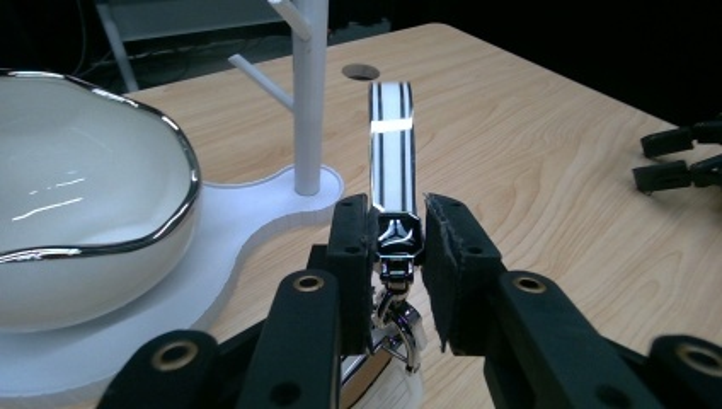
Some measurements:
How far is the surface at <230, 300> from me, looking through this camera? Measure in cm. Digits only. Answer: 23.3
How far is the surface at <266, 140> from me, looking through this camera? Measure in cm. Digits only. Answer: 35.6
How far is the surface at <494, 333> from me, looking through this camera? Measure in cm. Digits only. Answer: 7.5
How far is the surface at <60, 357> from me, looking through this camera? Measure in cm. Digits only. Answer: 18.8
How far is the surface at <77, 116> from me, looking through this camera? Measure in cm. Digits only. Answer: 21.6
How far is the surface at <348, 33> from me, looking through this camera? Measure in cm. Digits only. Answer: 227.2
